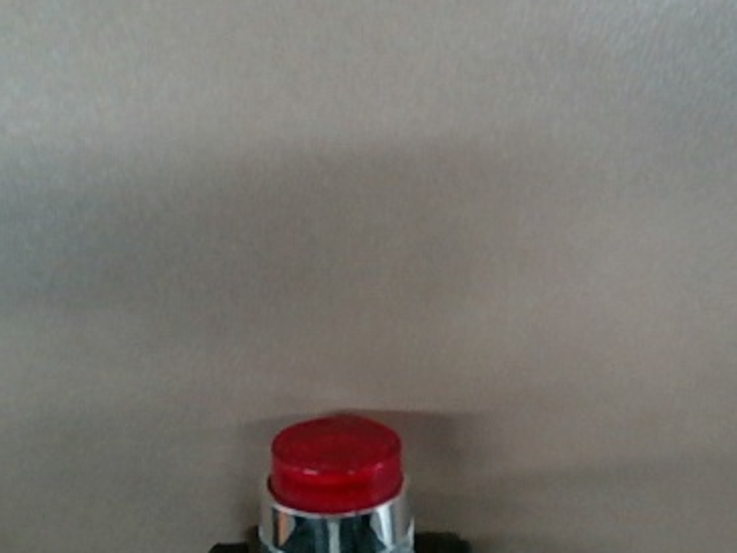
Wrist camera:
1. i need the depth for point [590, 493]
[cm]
15.1cm
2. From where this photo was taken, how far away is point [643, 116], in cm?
13.4cm
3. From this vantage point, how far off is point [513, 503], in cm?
15.2cm
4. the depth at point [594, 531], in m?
0.152m
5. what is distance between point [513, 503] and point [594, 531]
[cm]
1.7cm
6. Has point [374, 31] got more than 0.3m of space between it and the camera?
nope
